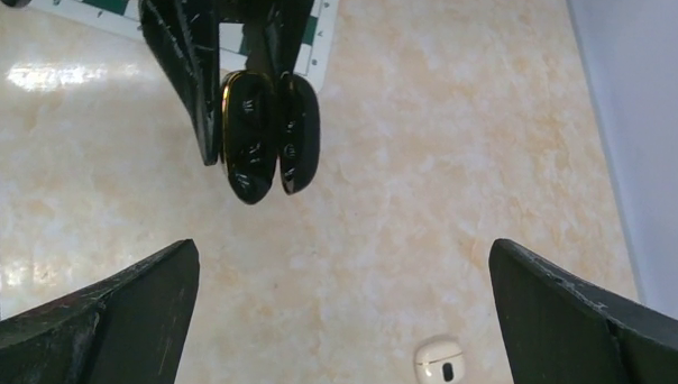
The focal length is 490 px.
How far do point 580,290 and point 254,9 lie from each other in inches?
7.72

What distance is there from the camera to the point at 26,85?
1.407ft

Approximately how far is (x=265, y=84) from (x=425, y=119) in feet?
1.261

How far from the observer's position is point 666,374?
0.212 ft

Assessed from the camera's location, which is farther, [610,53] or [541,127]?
[610,53]

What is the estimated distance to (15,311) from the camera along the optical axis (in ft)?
1.294

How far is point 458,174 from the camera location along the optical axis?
567 millimetres

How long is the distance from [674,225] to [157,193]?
623 mm

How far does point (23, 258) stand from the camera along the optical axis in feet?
1.323

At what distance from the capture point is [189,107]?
0.748 ft

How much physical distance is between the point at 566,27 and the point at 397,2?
27.6 centimetres

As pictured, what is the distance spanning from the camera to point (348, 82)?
0.540 m

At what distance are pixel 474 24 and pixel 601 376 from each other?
0.611 meters

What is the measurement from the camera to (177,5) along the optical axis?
190mm

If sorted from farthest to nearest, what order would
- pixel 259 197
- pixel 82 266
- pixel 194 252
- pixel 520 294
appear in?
1. pixel 82 266
2. pixel 259 197
3. pixel 194 252
4. pixel 520 294

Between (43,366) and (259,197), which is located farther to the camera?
(259,197)

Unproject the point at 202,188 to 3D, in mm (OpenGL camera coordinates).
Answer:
(-128, 4, -463)

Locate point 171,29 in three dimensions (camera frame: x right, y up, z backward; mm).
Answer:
(-76, 73, -220)

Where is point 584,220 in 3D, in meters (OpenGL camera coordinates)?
(0.322, -0.037, -0.622)

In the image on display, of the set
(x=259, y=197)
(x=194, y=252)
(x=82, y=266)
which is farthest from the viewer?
(x=82, y=266)

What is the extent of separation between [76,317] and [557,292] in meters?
0.093

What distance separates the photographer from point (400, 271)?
0.517m

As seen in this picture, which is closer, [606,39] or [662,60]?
[662,60]
